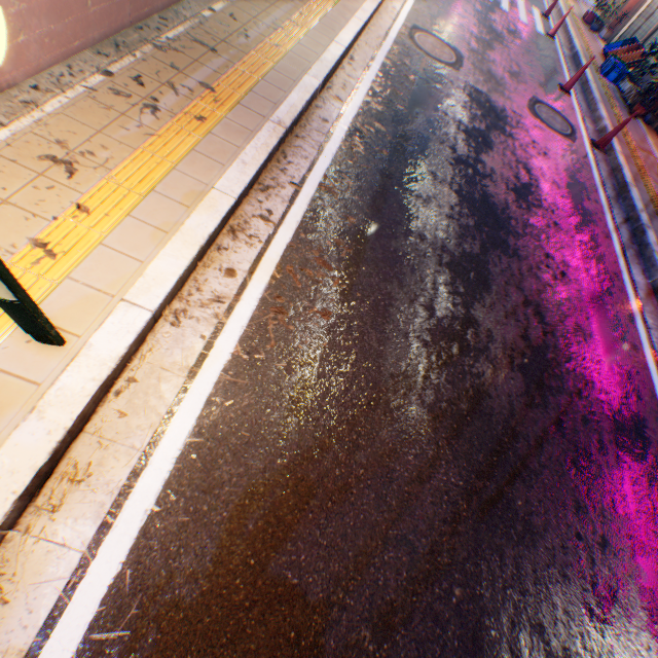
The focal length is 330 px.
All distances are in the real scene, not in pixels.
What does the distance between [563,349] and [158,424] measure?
444 centimetres

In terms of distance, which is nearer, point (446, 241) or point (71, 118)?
point (71, 118)

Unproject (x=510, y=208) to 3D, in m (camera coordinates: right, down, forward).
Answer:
(2.86, -1.90, 5.19)

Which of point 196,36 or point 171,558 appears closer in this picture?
point 171,558

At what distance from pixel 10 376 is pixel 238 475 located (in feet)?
4.76

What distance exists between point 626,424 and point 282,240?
4.42m

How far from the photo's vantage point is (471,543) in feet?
8.42

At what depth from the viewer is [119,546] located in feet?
6.16

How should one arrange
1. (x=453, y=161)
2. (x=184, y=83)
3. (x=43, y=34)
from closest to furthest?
1. (x=43, y=34)
2. (x=184, y=83)
3. (x=453, y=161)

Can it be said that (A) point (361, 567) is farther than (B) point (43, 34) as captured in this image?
No

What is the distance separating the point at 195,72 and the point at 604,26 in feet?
63.7

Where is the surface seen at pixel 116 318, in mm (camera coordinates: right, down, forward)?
(-1438, -73, 2229)

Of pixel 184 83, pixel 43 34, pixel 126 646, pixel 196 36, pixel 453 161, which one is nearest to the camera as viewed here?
pixel 126 646

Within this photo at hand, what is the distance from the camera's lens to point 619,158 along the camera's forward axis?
24.6ft

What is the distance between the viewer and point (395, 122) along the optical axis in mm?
5180

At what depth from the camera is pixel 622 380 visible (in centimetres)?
415

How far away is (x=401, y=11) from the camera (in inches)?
302

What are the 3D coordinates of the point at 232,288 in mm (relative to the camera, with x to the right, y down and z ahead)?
(-836, -353, 2861)

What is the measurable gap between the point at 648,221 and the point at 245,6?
26.2 feet

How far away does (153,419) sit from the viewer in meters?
2.21

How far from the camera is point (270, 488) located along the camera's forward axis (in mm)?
2268

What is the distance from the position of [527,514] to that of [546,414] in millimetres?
1083

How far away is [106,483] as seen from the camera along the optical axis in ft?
6.48
